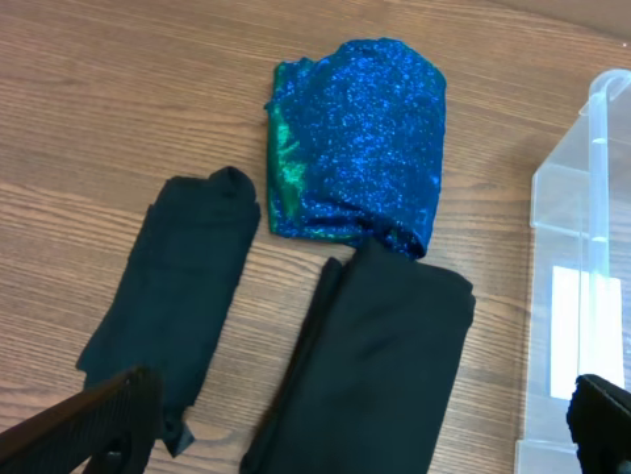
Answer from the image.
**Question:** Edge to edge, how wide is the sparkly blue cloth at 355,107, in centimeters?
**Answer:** Looks like 16.0 cm.

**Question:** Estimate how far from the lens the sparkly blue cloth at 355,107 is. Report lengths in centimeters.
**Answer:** Around 37.7 cm.

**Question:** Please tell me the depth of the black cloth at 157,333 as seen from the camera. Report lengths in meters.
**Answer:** Maybe 0.341 m.

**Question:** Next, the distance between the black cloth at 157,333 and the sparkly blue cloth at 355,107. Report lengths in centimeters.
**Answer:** Around 25.2 cm.

